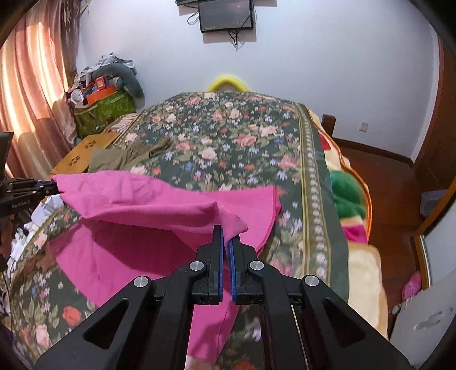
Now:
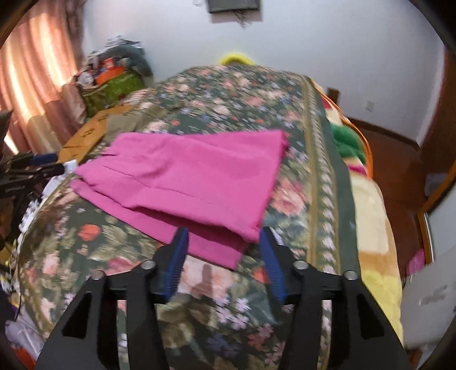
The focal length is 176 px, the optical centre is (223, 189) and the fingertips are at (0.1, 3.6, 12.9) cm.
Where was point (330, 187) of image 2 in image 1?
[325, 270]
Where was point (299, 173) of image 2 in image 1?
[291, 253]
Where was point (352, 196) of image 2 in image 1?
[348, 278]
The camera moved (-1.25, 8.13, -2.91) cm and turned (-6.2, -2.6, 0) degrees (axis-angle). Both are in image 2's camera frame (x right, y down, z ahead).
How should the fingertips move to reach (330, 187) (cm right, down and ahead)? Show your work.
Match in image 1: (325, 270)
Lens distortion: too large to triangulate
Estimated depth ~ 20.3 cm
Right of the camera ~ 14.3 cm
Down from the camera ~ -0.2 cm
From the fingertips = (right, down, depth) - fingertips = (14.3, -0.2, 20.3) - (0.1, 3.6, 12.9) = (14.2, -3.8, 7.4) cm
Would closing now pinch that exact spot? no
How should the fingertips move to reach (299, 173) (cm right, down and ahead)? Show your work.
Match in image 1: (291, 253)
Lens distortion: too large to triangulate
Estimated depth ~ 23.8 cm
Right of the camera ~ 11.0 cm
Down from the camera ~ -2.2 cm
From the fingertips = (right, down, depth) - fingertips = (11.0, -2.2, 23.8) - (0.1, 3.6, 12.9) = (10.9, -5.8, 10.9) cm
Would closing now pinch that exact spot? no
